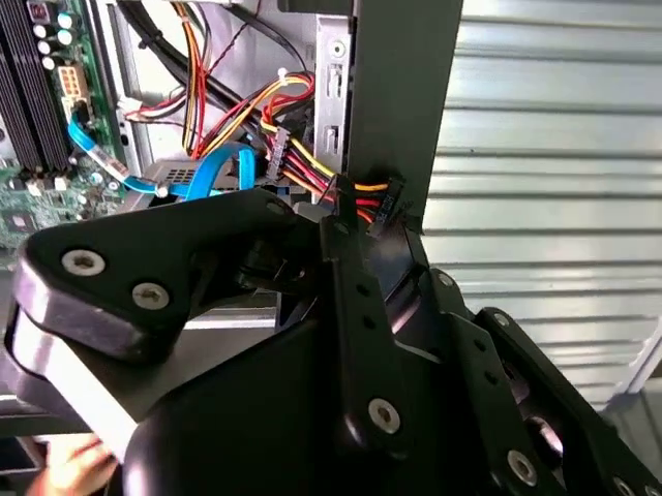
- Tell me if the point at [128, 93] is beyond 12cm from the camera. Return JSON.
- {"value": true}
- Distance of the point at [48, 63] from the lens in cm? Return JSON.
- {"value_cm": 26.3}
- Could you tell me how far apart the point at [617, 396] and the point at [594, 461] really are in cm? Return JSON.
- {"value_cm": 63.1}
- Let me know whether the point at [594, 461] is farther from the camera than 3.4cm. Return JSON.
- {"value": true}
